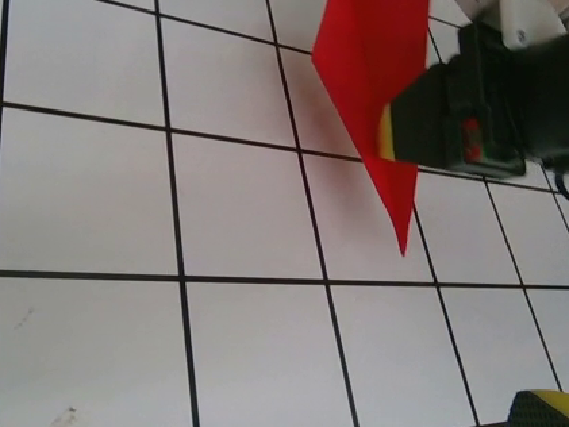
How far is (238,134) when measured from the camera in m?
0.366

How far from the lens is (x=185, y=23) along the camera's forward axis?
1.275 ft

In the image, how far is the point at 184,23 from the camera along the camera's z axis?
1.272 ft

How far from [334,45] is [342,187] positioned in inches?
3.94

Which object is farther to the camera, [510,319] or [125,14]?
[510,319]

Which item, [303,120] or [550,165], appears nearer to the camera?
[550,165]

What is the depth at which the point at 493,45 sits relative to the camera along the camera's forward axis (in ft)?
0.879

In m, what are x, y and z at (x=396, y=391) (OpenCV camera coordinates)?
(0.070, 0.111, 0.339)

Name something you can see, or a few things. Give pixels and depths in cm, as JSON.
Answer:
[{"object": "bench", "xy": [84, 162], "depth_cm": 29.7}, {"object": "plane", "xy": [373, 42], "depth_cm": 36.1}]

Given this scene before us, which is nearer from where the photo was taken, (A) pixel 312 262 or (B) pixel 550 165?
(B) pixel 550 165

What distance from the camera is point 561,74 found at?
250 mm

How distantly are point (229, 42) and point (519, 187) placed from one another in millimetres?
306

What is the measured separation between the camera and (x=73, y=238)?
0.274 metres

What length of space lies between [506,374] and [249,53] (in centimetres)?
30.4

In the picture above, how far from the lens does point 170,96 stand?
1.150 ft

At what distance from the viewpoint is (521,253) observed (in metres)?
0.473

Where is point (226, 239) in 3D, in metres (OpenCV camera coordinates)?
(-0.036, 0.016, 0.323)

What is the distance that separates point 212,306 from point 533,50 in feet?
0.686
